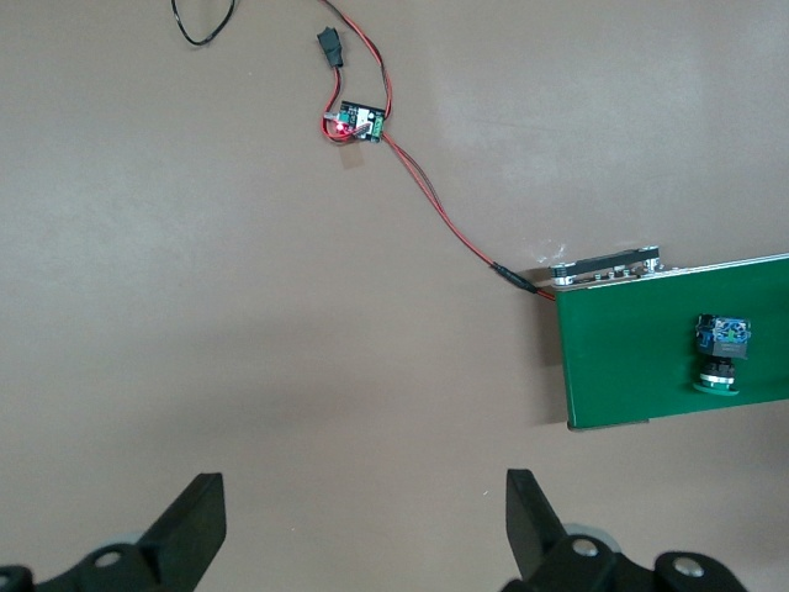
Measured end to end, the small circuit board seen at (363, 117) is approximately 4.9 cm.
